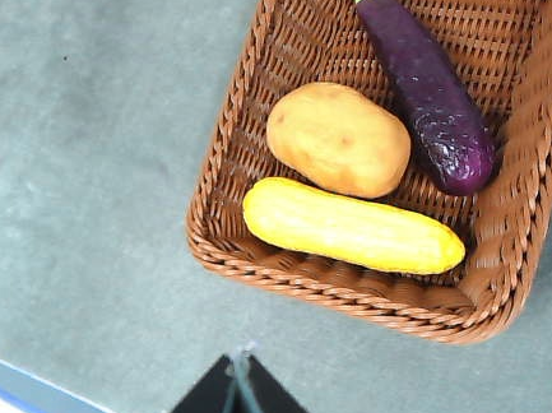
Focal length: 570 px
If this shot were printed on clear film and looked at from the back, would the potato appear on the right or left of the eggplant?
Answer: right
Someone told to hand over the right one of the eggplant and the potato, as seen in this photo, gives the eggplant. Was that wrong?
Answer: no
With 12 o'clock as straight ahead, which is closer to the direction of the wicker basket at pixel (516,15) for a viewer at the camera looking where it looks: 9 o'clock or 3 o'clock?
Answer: 3 o'clock
